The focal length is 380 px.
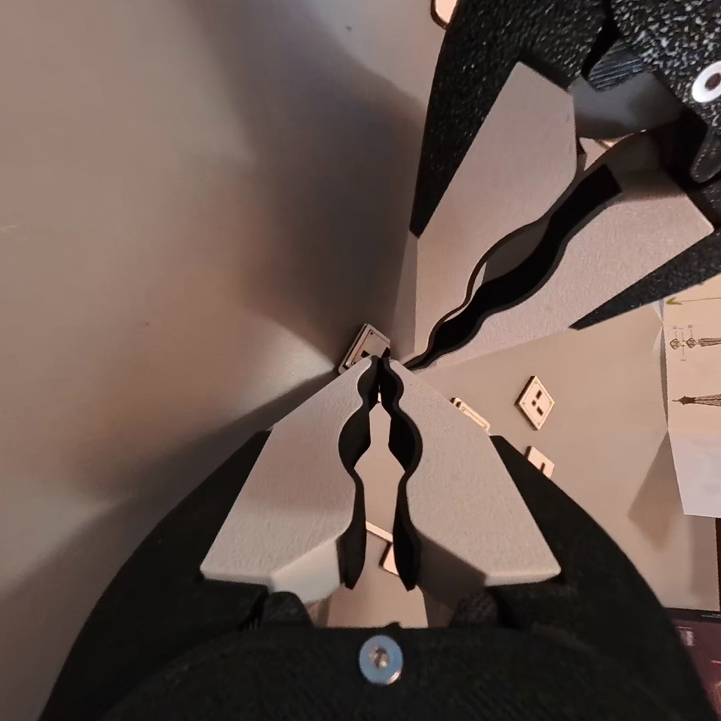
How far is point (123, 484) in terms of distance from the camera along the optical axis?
0.12 metres

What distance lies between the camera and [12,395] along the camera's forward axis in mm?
109

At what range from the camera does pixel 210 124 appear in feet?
0.48

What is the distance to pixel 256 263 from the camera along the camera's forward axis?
148 millimetres

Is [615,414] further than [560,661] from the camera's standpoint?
Yes

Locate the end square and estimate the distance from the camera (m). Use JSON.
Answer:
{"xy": [364, 345], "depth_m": 0.161}

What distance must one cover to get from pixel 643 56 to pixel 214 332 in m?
0.13

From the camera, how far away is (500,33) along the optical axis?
7.5 centimetres

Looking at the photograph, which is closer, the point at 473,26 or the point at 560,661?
the point at 560,661

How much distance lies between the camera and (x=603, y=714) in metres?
0.04

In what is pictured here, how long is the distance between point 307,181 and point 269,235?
0.03 meters

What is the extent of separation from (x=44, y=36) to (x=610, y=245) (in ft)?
0.57

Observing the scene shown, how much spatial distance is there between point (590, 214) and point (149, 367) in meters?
0.13

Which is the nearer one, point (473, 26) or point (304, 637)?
point (304, 637)

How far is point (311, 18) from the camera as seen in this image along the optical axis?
0.576ft

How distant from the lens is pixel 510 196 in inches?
3.67

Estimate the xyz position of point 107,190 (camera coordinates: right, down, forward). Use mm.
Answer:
(-79, -52, 129)

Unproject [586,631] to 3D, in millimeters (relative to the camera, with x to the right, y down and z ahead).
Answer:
(34, 40, 51)
